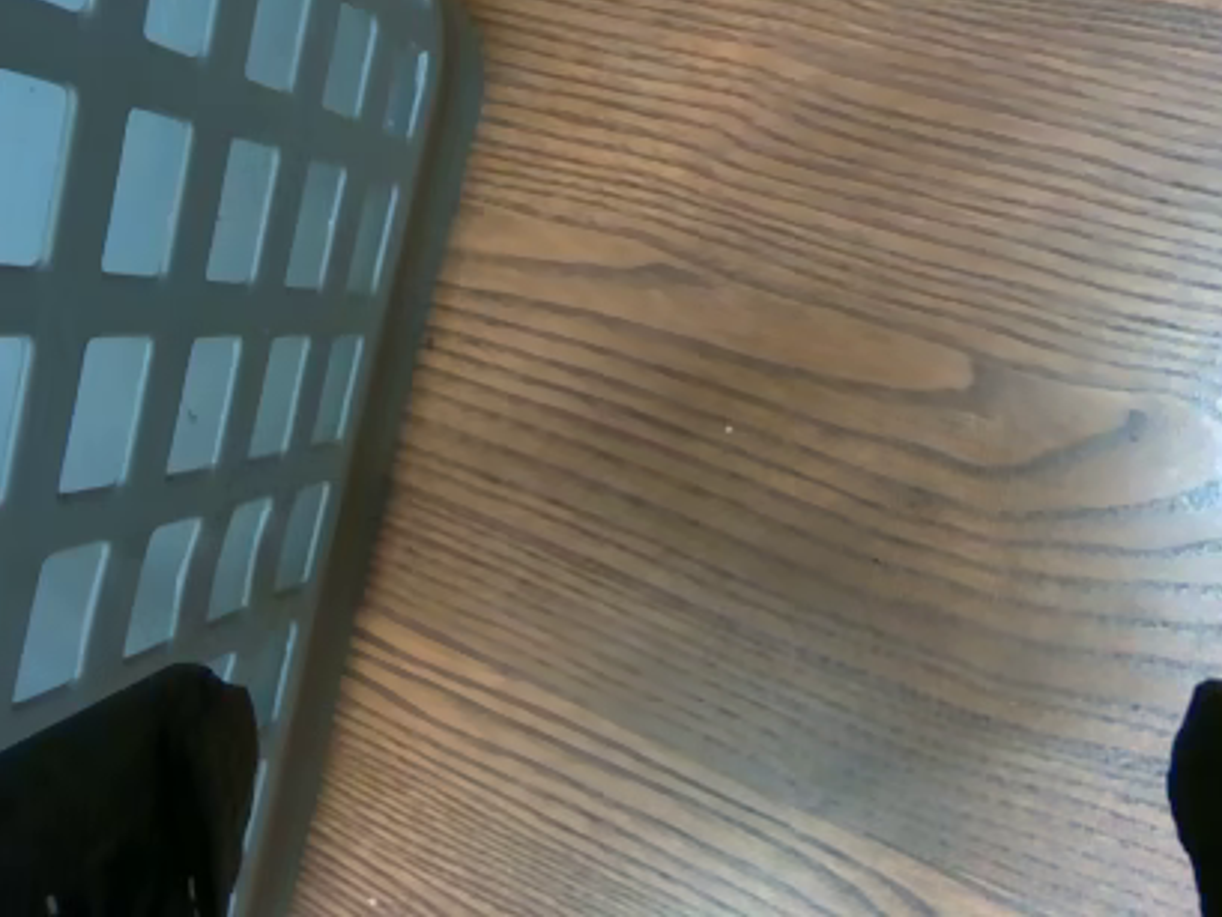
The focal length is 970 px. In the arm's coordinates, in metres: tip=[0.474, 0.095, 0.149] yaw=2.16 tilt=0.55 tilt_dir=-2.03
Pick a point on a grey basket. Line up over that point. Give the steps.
Grey basket: at (112, 52)
Going straight down, the gripper lands at: (875, 529)
Error right in the image: about -0.094 m
Error up in the image: about 0.080 m
Image right, in the arm's axes = (cos(yaw), sin(yaw)) = (cos(2.16), sin(2.16)) = (-0.556, 0.831)
Image up, in the arm's axes = (-sin(yaw), cos(yaw)) = (-0.831, -0.556)
Move = error right * image right + error up * image up = -0.094 * (-0.556, 0.831) + 0.080 * (-0.831, -0.556) = (-0.014, -0.123) m
Goal = tip + move = (0.474, 0.095) + (-0.014, -0.123) = (0.460, -0.028) m
Length of the move = sqrt((-0.014)^2 + (-0.123)^2) = 0.124 m
Lined up already (within 0.02 m)? 0.124 >= 0.02, so no
